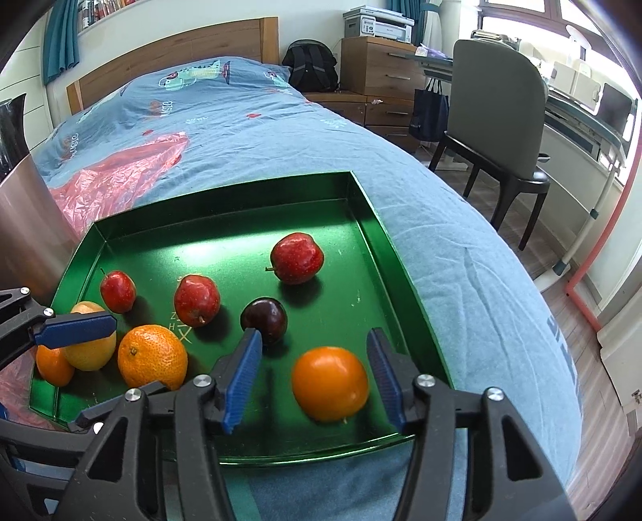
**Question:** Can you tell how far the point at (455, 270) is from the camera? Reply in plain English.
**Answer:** The point at (455, 270) has a depth from the camera of 17.0 centimetres.

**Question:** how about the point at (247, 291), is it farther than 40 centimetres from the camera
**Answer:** no

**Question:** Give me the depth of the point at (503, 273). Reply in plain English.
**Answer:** Measured from the camera, the point at (503, 273) is 17.0 centimetres away.

